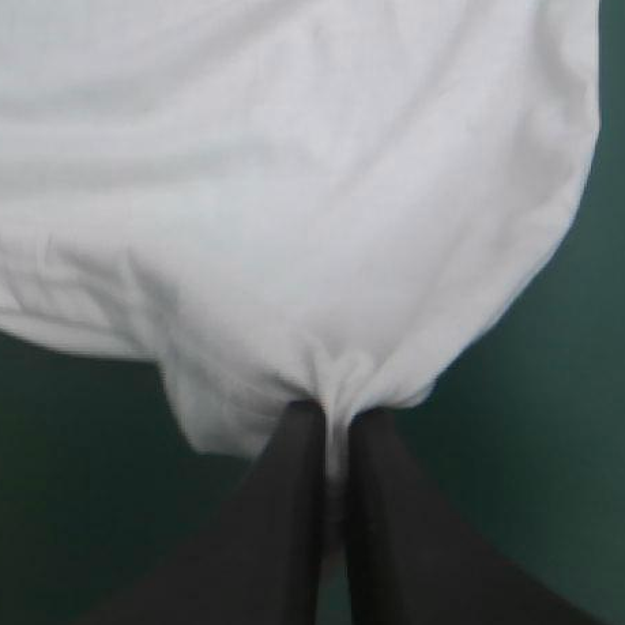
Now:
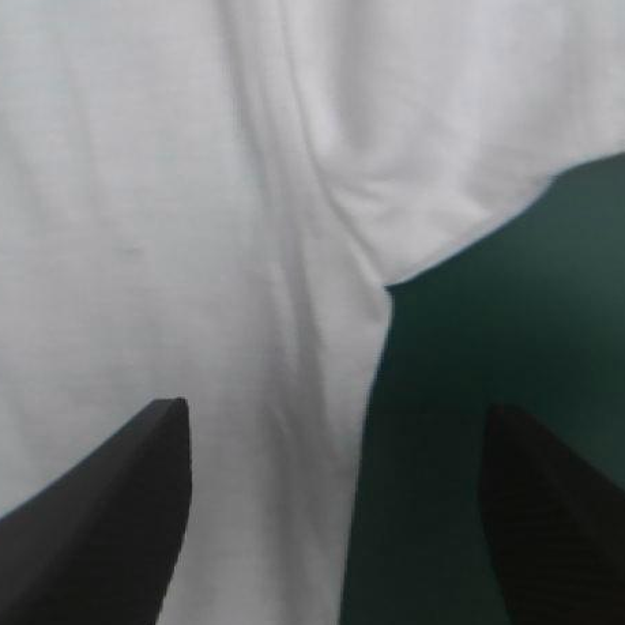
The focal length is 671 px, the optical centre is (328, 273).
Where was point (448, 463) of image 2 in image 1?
out of view
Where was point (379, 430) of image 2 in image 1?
out of view
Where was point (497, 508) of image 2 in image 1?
on the gripper
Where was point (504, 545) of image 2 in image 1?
on the gripper
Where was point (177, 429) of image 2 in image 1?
on the gripper
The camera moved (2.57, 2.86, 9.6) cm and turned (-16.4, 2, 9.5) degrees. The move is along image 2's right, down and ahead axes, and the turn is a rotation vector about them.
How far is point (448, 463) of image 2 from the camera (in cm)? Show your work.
Match in image 1: out of view, so can't triangulate
Estimated depth ≈ 14.5 cm
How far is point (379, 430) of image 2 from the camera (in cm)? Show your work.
Match in image 1: out of view, so can't triangulate
Estimated depth ≈ 14.6 cm
